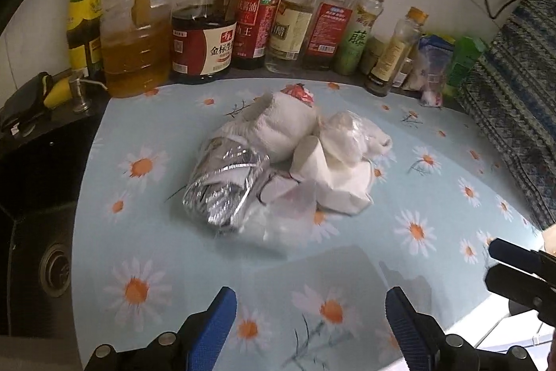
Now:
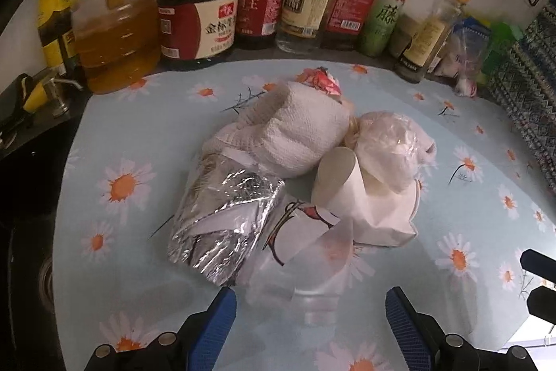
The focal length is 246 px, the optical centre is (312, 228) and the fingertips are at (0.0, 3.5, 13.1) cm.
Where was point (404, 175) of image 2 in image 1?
[355, 152]
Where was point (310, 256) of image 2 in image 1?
[285, 206]
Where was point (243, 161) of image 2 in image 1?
[240, 141]
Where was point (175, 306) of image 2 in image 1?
[181, 251]
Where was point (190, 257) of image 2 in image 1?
[201, 197]
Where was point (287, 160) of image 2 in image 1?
[271, 144]
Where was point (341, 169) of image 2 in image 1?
[308, 149]
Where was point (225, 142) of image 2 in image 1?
[227, 131]
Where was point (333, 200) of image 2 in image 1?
[302, 168]
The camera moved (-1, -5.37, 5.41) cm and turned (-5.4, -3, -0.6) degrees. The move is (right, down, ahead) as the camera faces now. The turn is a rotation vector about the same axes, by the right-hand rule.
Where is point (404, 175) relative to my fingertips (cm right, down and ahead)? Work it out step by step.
Match in image 1: (355, 152)
Lens distortion: small
Corrected for the turn = (355, 152) rotated by (5.4, 3, 0.6) degrees = (371, 125)
Shift in y = 125 - 175 = -50 px
Pixels from centre = 125 - 228 = -103 px
Depth = (focal length * move down - pixels from centre * move ahead) / shift = (246 * (-5.37) - (-103) * 5.41) / (-50) = (-1321.02 - (-557.23)) / (-50) = -763.79 / (-50) = 15.3 cm
Right of the camera ≈ 6.1 cm
Down from the camera ≈ -3.5 cm
From the fingertips = (right, down, depth) - fingertips = (6.1, -3.5, 15.3) - (0.0, 3.5, 13.1) = (6.1, -7.0, 2.2) cm
Between the fingers? no
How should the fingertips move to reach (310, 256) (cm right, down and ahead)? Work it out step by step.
Match in image 1: (285, 206)
Lens distortion: small
Corrected for the turn = (285, 206) rotated by (5.4, 3, 0.6) degrees = (298, 182)
Shift in y = 182 - 256 = -74 px
Pixels from centre = 182 - 228 = -46 px
Depth = (focal length * move down - pixels from centre * move ahead) / shift = (246 * (-5.37) - (-46) * 5.41) / (-74) = (-1321.02 - (-248.86)) / (-74) = -1072.16 / (-74) = 14.5 cm
Right of the camera = (x - centre x) * depth / focal length = (310 - 312) * 14.5 / 246 = -0.1 cm
Down from the camera = (y - centre y) * depth / focal length = (256 - 228) * 14.5 / 246 = 1.7 cm
From the fingertips = (right, down, depth) - fingertips = (-0.1, 1.7, 14.5) - (0.0, 3.5, 13.1) = (-0.1, -1.8, 1.4) cm
Between the fingers? no
